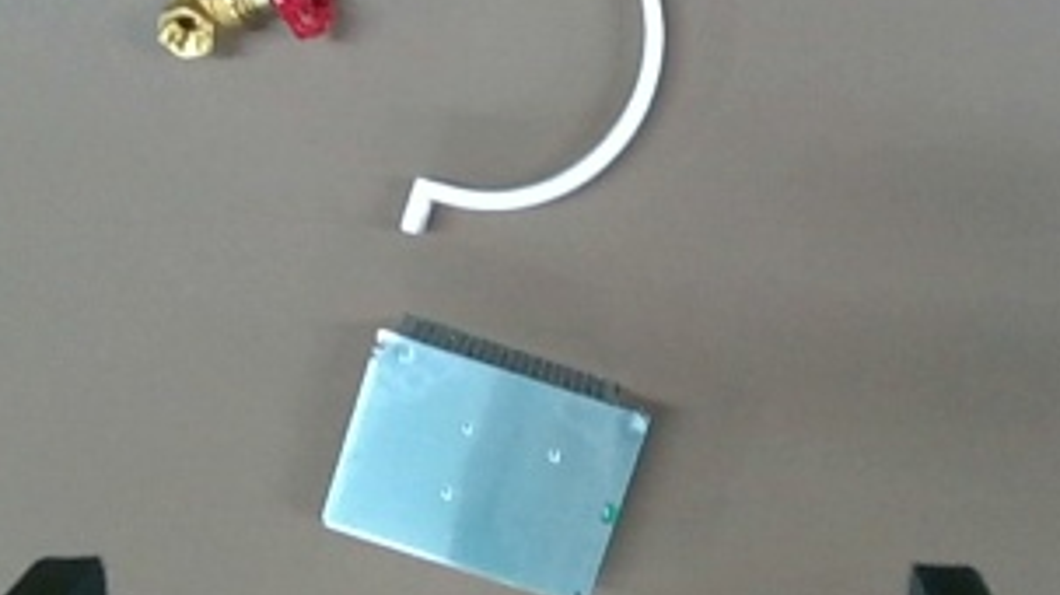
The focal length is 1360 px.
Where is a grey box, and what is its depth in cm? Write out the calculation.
Location: (484, 467)
Endpoints: (351, 416), (623, 507)
Apparent size = √((623 − 351)² + (507 − 416)²) = 287 px
True size ≈ 13.2 cm
Depth = focal length × true size ÷ apparent size = 1360 × 13.2 ÷ 287 = 62.6 cm
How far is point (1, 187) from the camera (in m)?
0.652
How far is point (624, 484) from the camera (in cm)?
62.4
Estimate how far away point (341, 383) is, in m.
0.659
